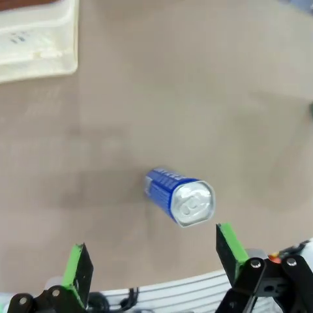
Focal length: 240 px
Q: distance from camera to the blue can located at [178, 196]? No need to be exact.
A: I'd say 9 in.
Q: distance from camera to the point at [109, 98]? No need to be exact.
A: I'd say 13 in.
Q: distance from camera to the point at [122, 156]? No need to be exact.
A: I'd say 14 in.
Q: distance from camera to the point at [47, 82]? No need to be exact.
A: I'd say 12 in.
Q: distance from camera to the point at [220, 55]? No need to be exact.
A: I'd say 16 in.
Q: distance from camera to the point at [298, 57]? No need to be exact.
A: I'd say 19 in.
